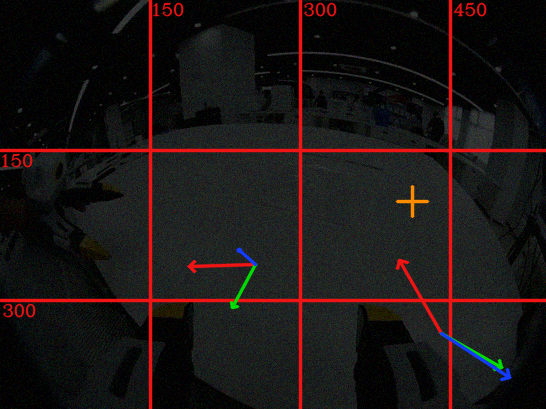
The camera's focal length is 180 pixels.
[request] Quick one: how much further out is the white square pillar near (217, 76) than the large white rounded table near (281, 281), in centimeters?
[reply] 190.3 cm
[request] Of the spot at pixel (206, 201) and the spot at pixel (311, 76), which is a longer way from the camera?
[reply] The spot at pixel (311, 76)
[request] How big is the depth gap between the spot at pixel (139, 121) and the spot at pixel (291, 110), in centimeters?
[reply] 153.5 cm
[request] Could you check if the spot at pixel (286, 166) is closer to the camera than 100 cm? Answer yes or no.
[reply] Yes
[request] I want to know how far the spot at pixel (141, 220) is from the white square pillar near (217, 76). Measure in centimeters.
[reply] 297.9 cm
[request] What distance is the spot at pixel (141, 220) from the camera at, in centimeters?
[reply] 27.9 cm
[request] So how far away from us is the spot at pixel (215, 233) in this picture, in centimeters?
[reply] 25.3 cm
